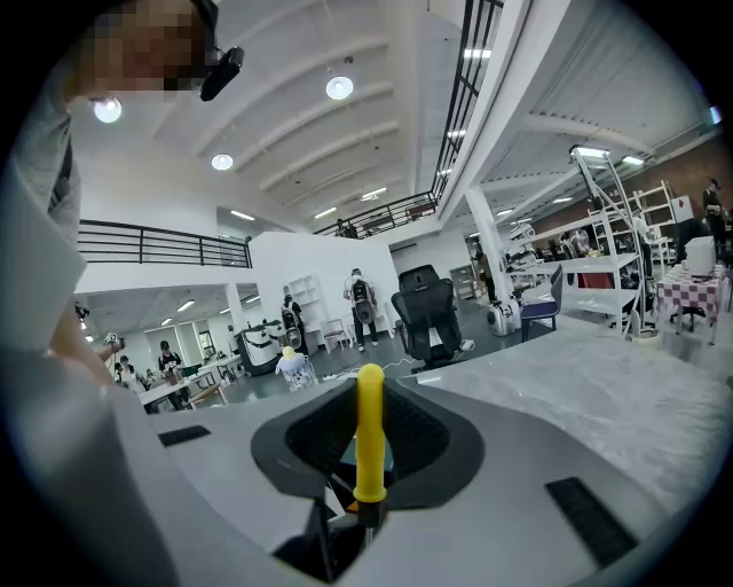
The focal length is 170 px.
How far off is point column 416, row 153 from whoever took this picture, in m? 4.74 m
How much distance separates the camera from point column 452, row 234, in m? 5.81 m
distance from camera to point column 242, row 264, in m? 4.53 m
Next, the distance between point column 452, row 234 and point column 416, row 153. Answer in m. 3.13 m
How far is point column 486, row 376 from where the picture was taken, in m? 0.44 m
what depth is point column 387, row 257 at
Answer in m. 4.04 m
